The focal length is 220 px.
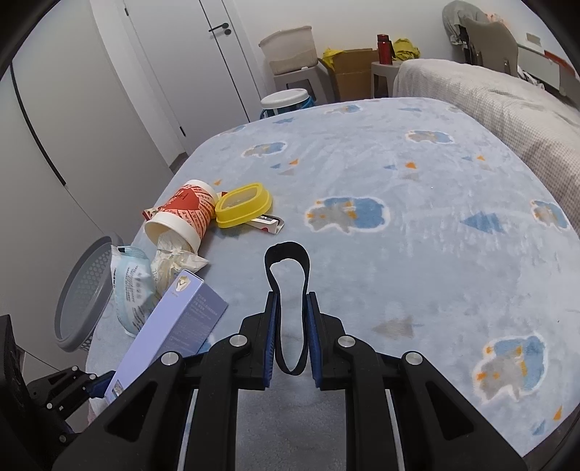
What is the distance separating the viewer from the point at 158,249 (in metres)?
0.219

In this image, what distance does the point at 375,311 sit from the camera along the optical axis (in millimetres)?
155

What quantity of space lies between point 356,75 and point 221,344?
1533 mm

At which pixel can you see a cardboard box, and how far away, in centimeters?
[350, 73], 105.6 centimeters

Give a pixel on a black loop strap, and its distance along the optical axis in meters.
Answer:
(288, 283), 0.193 meters

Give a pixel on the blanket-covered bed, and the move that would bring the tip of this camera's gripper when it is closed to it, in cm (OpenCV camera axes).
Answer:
[399, 254], offset (9.5, -2.6, 5.0)

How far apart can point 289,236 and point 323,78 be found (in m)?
1.463

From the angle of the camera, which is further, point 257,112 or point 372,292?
point 257,112

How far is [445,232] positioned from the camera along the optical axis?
0.177m

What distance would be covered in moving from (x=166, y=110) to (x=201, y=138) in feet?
1.519

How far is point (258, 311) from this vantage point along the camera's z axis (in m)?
0.183

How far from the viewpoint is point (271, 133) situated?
43.6 cm

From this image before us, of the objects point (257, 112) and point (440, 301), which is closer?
point (440, 301)

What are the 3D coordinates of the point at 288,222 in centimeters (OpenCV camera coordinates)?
(-0.2, -2.2, 24.3)

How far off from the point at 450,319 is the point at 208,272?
0.232 metres

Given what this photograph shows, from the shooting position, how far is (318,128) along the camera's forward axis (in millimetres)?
393

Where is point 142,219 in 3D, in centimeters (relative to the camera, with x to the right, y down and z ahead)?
(-63.0, -9.7, 79.6)

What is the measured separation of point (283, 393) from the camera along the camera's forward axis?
0.435 ft

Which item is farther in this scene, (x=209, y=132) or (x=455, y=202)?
(x=209, y=132)

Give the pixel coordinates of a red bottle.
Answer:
(384,47)

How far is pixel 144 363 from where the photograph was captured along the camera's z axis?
12.2 centimetres
